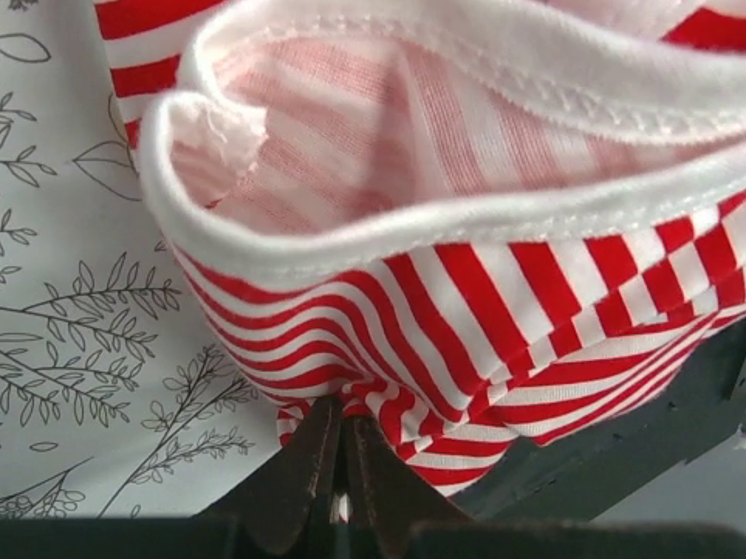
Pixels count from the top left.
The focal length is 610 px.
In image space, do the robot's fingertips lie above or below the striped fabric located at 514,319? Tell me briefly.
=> In the picture, the robot's fingertips are below the striped fabric located at 514,319.
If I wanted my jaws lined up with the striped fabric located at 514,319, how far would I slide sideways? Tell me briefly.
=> Something like 1.1 inches to the right.
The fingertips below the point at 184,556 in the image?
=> No.
